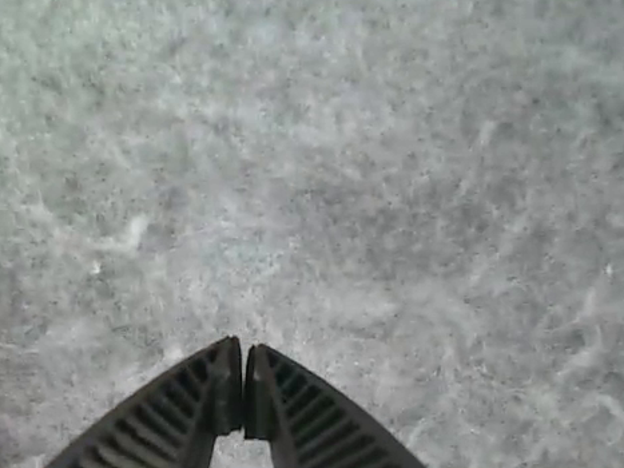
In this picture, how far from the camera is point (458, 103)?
17.2 cm
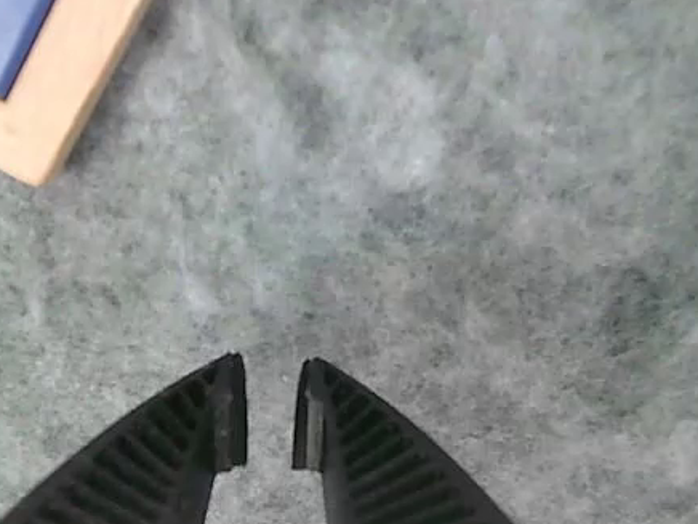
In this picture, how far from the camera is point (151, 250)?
12.2 cm
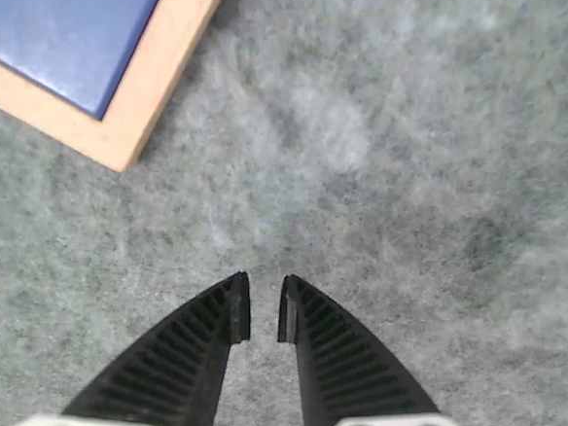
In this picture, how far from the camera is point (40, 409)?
14.9 cm
